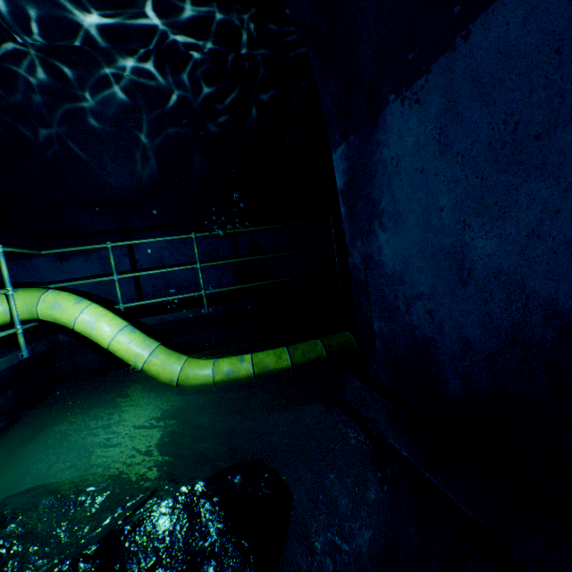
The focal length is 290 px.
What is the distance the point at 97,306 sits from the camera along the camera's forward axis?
3652 mm

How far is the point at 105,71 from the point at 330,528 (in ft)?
19.5

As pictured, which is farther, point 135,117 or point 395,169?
point 135,117

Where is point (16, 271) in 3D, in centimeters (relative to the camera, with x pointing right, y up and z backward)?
(-492, 27, -522)

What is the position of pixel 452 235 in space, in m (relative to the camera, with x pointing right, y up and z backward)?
(0.67, 0.20, -1.16)

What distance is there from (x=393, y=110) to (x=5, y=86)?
5.67 m

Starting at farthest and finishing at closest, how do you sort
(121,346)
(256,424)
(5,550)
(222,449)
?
1. (121,346)
2. (256,424)
3. (222,449)
4. (5,550)

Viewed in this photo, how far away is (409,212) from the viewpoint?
1361 millimetres

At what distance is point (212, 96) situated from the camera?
16.2 feet

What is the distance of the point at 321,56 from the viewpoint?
5.89ft

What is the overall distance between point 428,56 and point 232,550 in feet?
7.53

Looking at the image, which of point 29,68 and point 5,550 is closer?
point 5,550

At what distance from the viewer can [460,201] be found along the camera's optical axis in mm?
1094

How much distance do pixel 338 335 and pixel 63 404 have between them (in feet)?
12.9

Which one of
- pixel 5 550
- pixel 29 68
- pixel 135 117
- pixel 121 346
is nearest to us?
pixel 5 550

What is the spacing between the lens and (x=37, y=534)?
1.67 meters

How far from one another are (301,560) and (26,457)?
317cm

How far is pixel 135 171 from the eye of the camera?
5.43 meters

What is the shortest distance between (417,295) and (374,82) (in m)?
1.08

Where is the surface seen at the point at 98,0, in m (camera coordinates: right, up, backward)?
(-2.08, 3.18, -3.18)

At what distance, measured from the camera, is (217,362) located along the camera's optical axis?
3.71 metres

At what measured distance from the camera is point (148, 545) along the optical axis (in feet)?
4.44
